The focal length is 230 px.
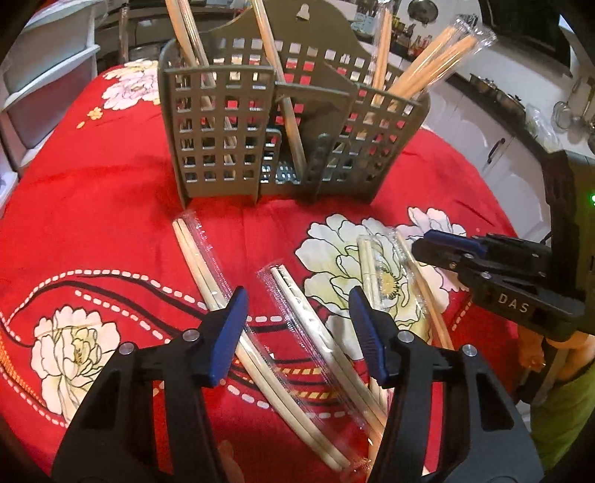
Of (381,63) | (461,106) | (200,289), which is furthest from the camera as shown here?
(461,106)

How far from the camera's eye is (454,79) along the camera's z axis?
73.8 cm

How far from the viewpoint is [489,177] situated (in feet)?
2.011

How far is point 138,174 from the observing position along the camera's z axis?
0.544 feet

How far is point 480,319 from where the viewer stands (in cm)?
15.2

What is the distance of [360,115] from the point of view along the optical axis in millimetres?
133

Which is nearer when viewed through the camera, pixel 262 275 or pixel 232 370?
pixel 232 370

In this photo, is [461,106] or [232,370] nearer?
[232,370]

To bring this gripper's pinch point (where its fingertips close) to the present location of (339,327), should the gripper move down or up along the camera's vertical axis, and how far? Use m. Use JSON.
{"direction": "down", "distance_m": 0.020}

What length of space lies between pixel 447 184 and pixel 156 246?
34.5cm

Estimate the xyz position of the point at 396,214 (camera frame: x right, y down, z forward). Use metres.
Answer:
(0.097, -0.022, 0.207)

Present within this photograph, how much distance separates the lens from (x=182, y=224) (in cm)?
14.8

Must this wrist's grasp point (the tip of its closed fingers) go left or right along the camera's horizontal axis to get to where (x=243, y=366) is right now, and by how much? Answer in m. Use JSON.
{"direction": "left", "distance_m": 0.029}

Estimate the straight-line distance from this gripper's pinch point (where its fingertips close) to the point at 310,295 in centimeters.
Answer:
1.2

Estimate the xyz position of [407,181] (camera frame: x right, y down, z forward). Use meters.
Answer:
(0.130, -0.065, 0.241)

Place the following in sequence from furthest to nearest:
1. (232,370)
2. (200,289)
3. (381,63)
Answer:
1. (381,63)
2. (200,289)
3. (232,370)

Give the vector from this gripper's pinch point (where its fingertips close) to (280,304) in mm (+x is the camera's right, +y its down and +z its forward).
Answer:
(-9, 5, 0)

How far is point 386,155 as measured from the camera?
0.562ft

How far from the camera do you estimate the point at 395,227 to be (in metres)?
0.197

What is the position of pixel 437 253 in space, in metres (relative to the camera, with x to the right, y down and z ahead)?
(0.107, 0.013, 0.151)

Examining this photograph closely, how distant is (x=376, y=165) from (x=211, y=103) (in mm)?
139

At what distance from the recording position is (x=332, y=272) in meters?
0.152

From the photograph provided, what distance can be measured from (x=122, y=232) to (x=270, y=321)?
0.125 metres

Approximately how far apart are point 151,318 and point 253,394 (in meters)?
0.073

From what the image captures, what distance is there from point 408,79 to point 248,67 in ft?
0.378

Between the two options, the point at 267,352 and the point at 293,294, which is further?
the point at 293,294

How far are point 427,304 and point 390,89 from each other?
17.1 centimetres
